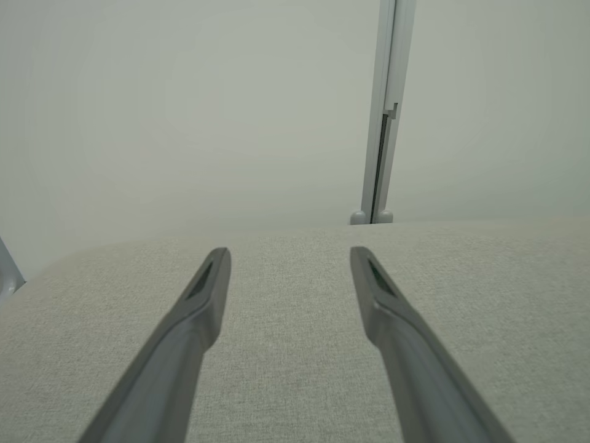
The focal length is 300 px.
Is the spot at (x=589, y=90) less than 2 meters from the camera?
yes
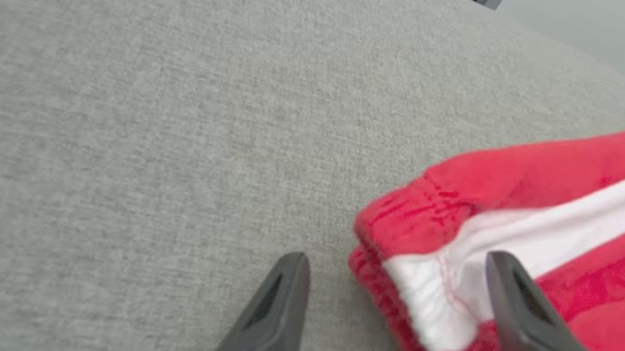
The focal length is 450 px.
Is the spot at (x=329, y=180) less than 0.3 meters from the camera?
yes
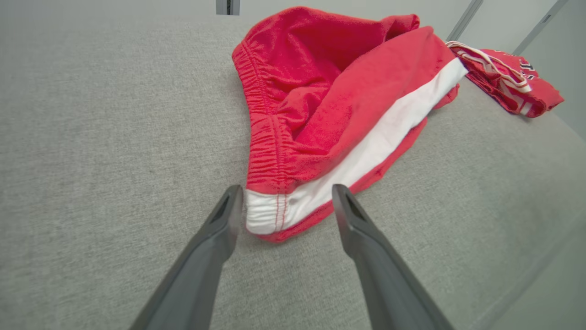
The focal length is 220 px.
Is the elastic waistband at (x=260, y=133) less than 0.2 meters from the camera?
yes
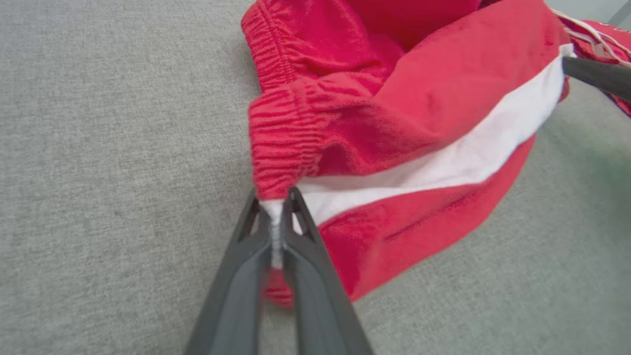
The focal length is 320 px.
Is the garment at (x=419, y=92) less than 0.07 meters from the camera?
no
